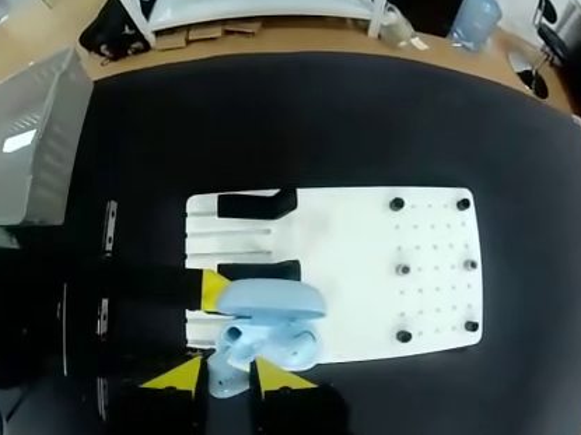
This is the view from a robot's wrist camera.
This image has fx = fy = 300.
Please tell me the depth of the point at (209,341) as seen from the camera. Report lengths in cm. 24.1
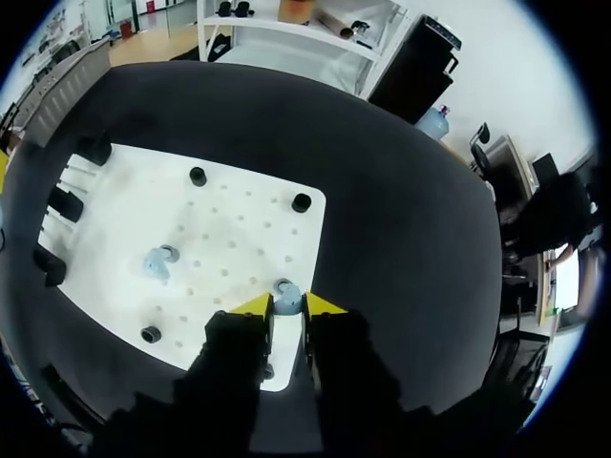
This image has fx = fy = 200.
Please tell me the depth of the board located at (229,205) as seen from the camera. Report lengths in cm. 14.4
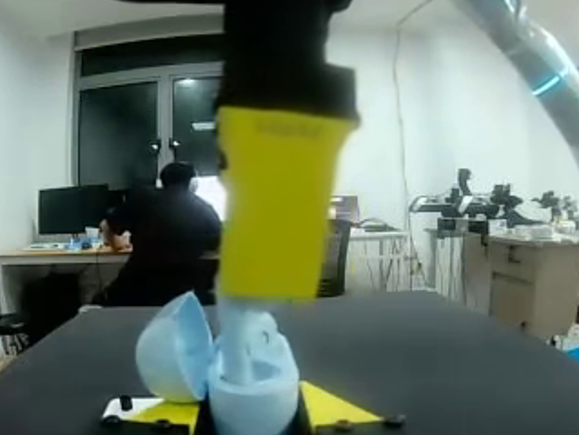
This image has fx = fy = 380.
Please tell me the depth of the light-blue earbud case located at (255,405) as seen from the camera. Report lengths in cm. 9.0
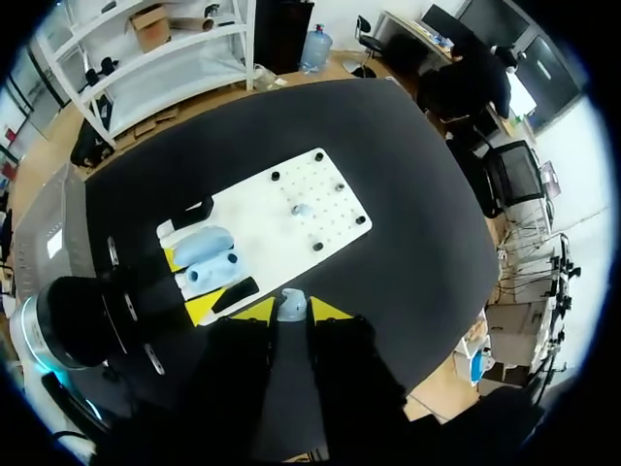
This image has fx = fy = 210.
Please tell me the depth of the earbud located at (292,306) as seen from the camera. Report lengths in cm. 10.4
